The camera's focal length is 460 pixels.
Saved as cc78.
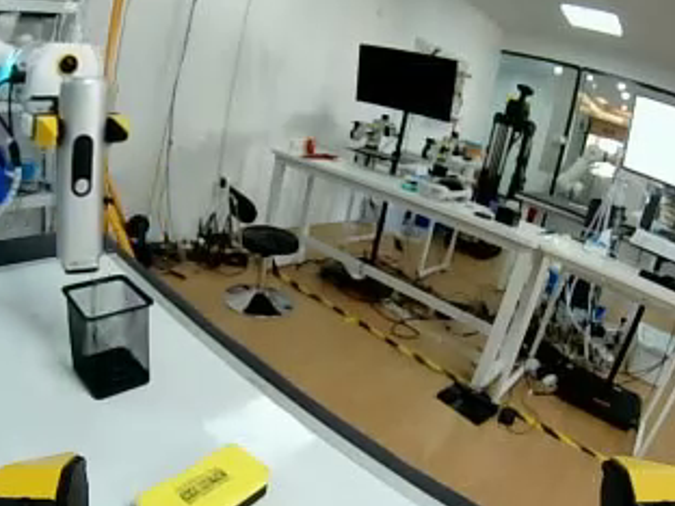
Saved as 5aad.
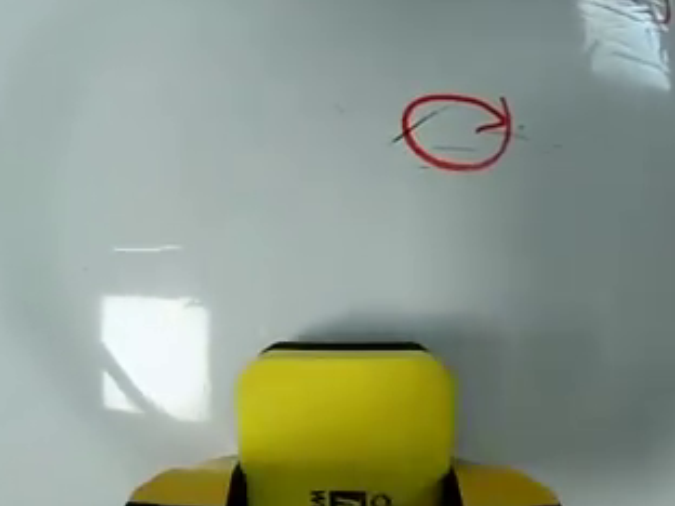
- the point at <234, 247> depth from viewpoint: 13.6 cm
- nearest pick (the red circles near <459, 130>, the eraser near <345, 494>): the eraser
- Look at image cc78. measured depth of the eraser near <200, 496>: 29.7 cm
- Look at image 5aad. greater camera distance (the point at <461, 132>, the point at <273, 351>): the point at <461, 132>
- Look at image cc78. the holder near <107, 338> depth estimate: 38.9 cm
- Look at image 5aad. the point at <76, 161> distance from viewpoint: 14.1 cm
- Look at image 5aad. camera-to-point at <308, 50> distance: 14.0 cm
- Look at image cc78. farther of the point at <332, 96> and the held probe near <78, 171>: the point at <332, 96>
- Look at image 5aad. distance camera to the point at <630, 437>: 12.4 cm
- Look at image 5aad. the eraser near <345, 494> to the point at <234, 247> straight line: 7.8 cm
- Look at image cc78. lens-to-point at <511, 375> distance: 199.9 cm
